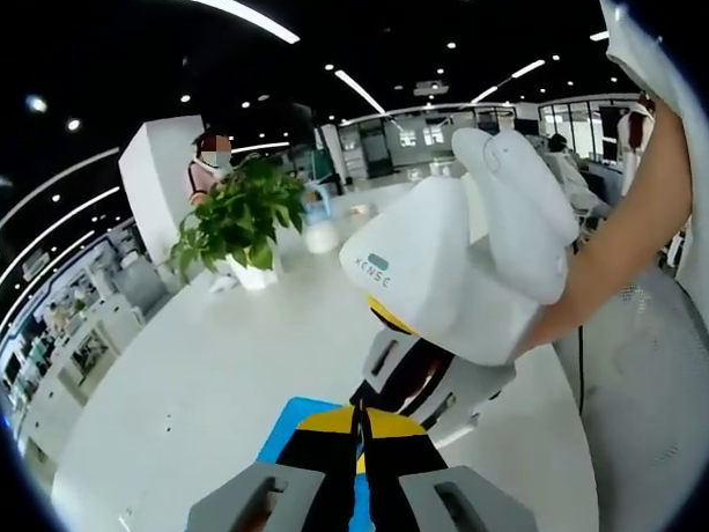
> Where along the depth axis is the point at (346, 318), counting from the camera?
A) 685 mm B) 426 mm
B) 426 mm
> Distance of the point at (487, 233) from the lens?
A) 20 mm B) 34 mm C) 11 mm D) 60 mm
D) 60 mm
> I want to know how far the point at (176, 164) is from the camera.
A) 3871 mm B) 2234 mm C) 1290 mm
B) 2234 mm
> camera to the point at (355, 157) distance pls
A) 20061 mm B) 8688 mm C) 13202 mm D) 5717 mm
D) 5717 mm
